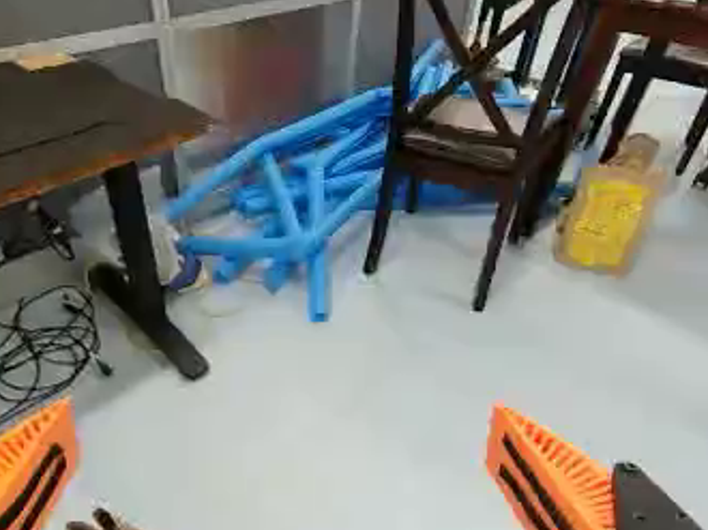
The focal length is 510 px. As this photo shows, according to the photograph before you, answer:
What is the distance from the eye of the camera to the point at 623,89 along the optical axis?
300.1 centimetres

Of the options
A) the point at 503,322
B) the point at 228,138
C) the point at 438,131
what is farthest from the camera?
the point at 228,138

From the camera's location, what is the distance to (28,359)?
4.112 ft

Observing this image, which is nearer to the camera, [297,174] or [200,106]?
[200,106]

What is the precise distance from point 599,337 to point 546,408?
359 millimetres

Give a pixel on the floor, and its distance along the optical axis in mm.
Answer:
(417, 524), 1023 mm

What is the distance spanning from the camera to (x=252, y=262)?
1.669 meters

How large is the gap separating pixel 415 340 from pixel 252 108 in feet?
3.310

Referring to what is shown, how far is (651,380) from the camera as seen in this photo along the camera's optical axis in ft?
4.688

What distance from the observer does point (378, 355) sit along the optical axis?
1398 millimetres

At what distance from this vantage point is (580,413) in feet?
4.295

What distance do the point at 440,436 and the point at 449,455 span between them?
2.07 inches

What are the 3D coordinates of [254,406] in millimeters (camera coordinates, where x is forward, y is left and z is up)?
(1216, 244, -348)

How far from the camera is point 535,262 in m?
1.828

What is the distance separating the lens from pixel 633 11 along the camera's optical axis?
129.6 cm

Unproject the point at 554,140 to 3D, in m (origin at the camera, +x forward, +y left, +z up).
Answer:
(1.654, -0.587, 0.364)

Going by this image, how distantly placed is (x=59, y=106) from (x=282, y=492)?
2.956 ft

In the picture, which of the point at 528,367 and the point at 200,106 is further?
the point at 200,106
